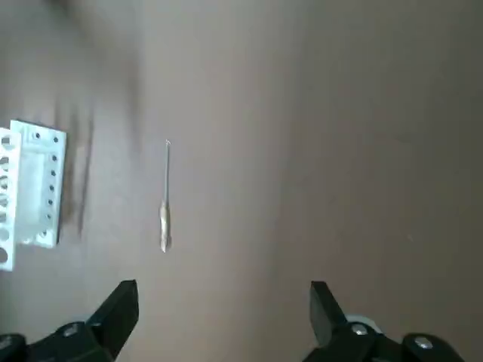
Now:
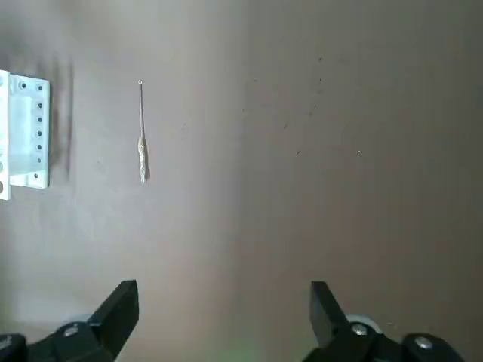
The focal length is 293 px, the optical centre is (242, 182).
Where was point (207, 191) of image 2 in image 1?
[234, 267]
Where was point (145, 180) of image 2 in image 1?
[166, 250]
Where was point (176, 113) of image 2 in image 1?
[206, 180]
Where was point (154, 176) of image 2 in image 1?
[176, 243]
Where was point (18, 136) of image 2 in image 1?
[28, 193]
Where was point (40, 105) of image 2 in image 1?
[54, 157]
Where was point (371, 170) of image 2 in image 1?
[421, 260]
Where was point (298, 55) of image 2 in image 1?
[350, 129]
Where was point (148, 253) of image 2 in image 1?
[162, 324]
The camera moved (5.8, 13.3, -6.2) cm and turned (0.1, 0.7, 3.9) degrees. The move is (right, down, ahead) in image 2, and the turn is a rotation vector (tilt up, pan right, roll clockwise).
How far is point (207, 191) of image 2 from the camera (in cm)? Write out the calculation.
In image 1: (234, 267)
Lens distortion: small
Without the rotation = (234, 267) rotated by (-0.1, -0.7, -3.9) degrees = (236, 268)
Shift in y = 268 - 191 = 77 px
Pixels from centre = 268 - 182 = 86 px
Depth = (focal length * move down - pixels from centre * move ahead) / shift = (293 * 13.3 - 86 * (-6.2)) / 77 = (3896.9 - (-533.2)) / 77 = 4430.1 / 77 = 57.5 cm
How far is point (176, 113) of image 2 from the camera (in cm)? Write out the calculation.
In image 1: (206, 180)
Lens distortion: small
Without the rotation = (206, 180) rotated by (-0.1, -0.7, -3.9) degrees = (202, 183)
Shift in y = 183 - 113 = 70 px
Pixels from centre = 183 - 182 = 1 px
Depth = (focal length * move down - pixels from centre * move ahead) / shift = (293 * 13.3 - 1 * (-6.2)) / 70 = (3896.9 - (-6.2)) / 70 = 3903.1 / 70 = 55.8 cm
